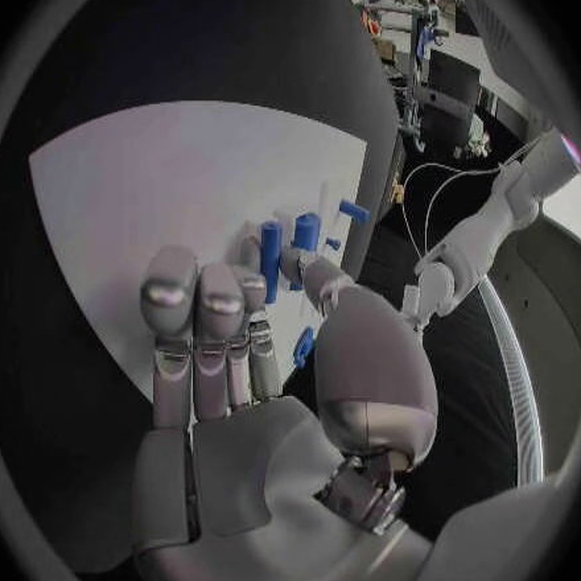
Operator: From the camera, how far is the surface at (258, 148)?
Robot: 10.4 centimeters
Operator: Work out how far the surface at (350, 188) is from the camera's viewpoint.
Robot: 26.1 centimeters
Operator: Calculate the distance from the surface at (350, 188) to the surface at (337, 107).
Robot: 11.9 centimeters
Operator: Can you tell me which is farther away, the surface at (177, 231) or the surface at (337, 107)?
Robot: the surface at (337, 107)
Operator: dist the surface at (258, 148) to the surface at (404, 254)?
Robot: 239.5 centimeters
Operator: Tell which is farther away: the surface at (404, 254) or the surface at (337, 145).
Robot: the surface at (404, 254)
